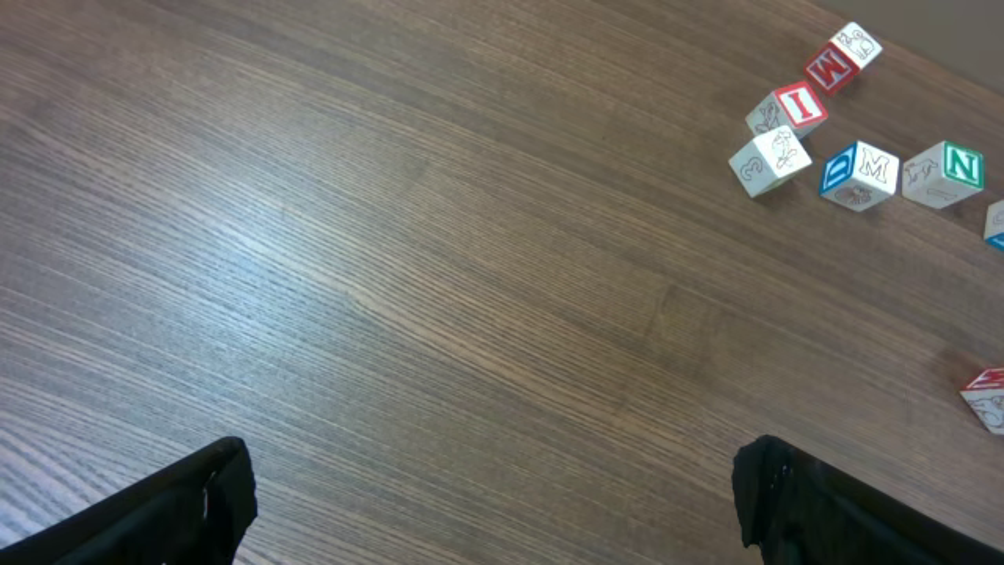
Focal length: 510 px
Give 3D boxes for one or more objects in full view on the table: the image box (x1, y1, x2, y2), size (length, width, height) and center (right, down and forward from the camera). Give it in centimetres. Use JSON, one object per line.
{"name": "white letter block", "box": [729, 126, 811, 198], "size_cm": [3.3, 2.9, 3.0], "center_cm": [17.1, -7.6, 32.7]}

